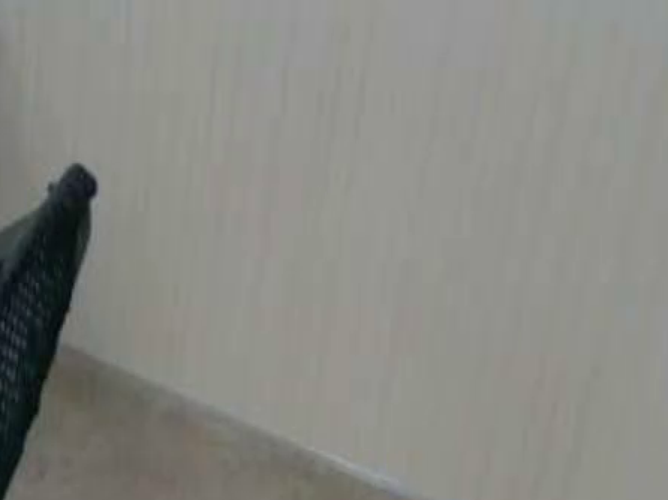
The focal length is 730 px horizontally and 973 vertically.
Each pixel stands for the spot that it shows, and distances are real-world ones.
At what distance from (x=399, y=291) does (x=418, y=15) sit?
10.17 inches

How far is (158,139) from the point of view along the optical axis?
0.982 m

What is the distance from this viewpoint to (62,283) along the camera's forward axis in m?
0.112

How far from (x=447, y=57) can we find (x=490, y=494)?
1.400ft

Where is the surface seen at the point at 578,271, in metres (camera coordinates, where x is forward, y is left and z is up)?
(0.873, -0.293, -0.020)

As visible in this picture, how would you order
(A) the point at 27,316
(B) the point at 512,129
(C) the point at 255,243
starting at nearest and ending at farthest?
(A) the point at 27,316
(B) the point at 512,129
(C) the point at 255,243

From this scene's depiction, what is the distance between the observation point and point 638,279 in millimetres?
856

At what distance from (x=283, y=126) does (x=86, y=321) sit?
0.377m

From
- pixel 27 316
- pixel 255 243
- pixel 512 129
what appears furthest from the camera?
pixel 255 243

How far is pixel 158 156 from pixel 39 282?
90.9 centimetres

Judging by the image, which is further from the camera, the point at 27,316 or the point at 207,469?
the point at 207,469

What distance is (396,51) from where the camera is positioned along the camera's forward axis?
0.879 m

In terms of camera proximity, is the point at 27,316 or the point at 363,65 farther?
the point at 363,65

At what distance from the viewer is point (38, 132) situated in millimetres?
1027

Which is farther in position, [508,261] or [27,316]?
[508,261]

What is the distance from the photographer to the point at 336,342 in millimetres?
972

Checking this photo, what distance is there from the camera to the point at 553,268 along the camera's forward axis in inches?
34.65

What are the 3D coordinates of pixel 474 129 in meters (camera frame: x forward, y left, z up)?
(0.873, -0.167, 0.108)

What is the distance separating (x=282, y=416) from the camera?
101.4 cm

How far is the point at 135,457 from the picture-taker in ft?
3.047

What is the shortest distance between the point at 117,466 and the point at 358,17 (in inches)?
19.85

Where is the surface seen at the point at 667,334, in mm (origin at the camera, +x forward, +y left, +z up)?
(860, -395, -76)

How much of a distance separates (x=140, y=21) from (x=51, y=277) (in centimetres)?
90.2
